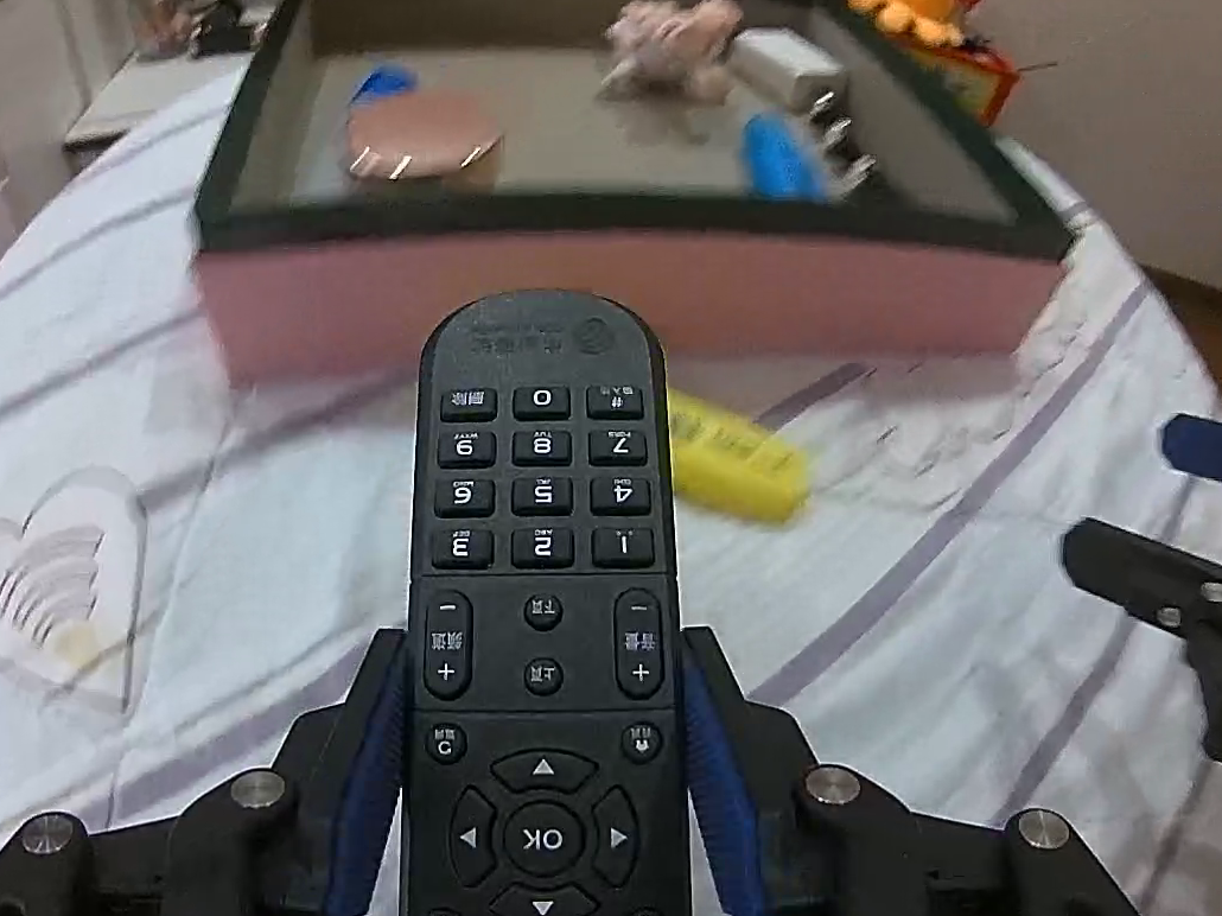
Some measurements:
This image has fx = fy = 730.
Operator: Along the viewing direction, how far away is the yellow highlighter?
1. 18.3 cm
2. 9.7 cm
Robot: 1
